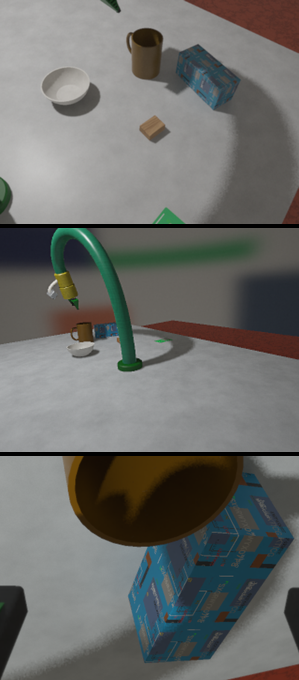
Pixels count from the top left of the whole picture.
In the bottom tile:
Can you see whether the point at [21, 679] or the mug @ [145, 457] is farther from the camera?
The point at [21, 679]
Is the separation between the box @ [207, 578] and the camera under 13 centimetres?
No
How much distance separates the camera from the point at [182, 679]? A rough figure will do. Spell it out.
Sixty-one centimetres
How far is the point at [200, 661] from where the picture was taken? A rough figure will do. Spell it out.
Fifty-eight centimetres
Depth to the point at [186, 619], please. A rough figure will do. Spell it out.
Thirty-five centimetres
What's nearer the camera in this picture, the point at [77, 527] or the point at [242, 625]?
The point at [77, 527]
